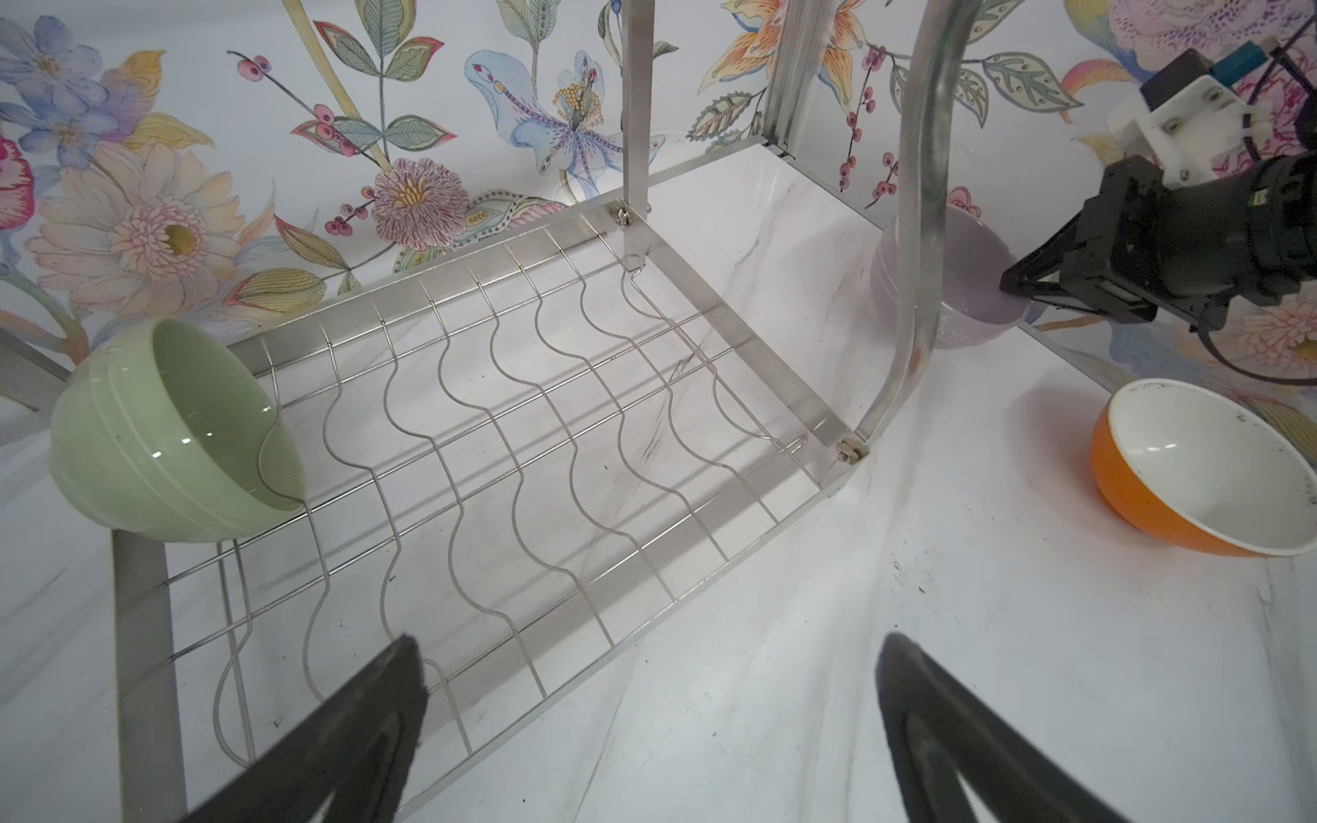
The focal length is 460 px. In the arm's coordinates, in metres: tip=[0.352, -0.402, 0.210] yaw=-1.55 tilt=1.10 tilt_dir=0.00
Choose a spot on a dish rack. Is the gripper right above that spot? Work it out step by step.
Dish rack: pixel (560, 438)
Where the gripper would land: (635, 727)
Error right in the picture ≈ -0.058 m
Error up in the picture ≈ 0.169 m
Picture right, in the arm's axes = (cos(yaw), sin(yaw)) = (cos(-1.55), sin(-1.55)) = (0.021, -1.000)
Picture up, in the arm's axes = (-sin(yaw), cos(yaw)) = (1.000, 0.021)
Move = error right × picture right + error up × picture up = -0.058 × (0.021, -1.000) + 0.169 × (1.000, 0.021) = (0.168, 0.062) m
Target = tip + move = (0.352, -0.402) + (0.168, 0.062) = (0.520, -0.340) m
Length of the move = √(0.168² + 0.062²) = 0.179 m
Lined up (within 0.02 m)? 0.179 ≥ 0.02, so no
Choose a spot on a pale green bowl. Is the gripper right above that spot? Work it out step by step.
Pale green bowl: pixel (162, 421)
Where the gripper would land: (635, 727)
Error right in the picture ≈ -0.208 m
Error up in the picture ≈ 0.098 m
Picture right, in the arm's axes = (cos(yaw), sin(yaw)) = (cos(-1.55), sin(-1.55)) = (0.021, -1.000)
Picture up, in the arm's axes = (-sin(yaw), cos(yaw)) = (1.000, 0.021)
Move = error right × picture right + error up × picture up = -0.208 × (0.021, -1.000) + 0.098 × (1.000, 0.021) = (0.094, 0.210) m
Target = tip + move = (0.352, -0.402) + (0.094, 0.210) = (0.446, -0.192) m
Length of the move = √(0.094² + 0.210²) = 0.230 m
Lined up (within 0.02 m)? 0.230 ≥ 0.02, so no
